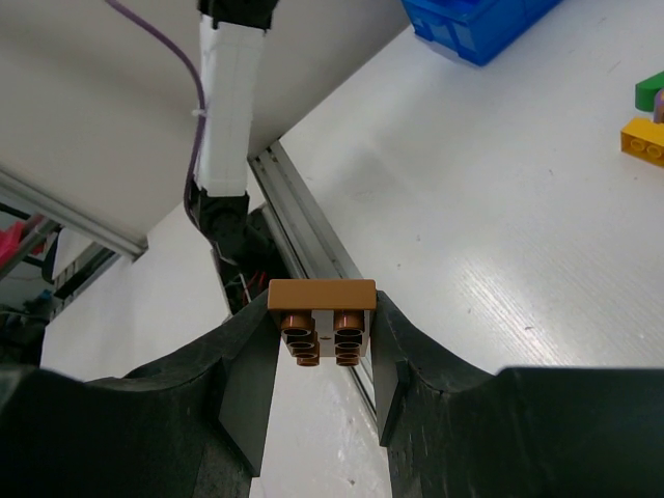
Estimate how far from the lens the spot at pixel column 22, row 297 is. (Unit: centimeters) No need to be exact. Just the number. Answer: 237
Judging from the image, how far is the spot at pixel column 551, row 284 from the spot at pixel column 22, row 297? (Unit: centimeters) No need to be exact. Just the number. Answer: 288
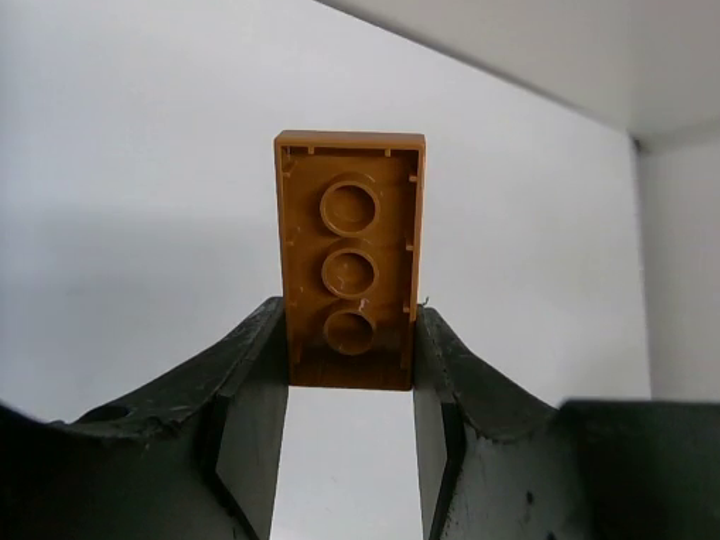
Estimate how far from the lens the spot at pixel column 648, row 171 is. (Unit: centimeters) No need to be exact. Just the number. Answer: 90
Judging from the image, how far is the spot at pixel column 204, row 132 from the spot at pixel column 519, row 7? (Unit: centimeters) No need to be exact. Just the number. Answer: 31
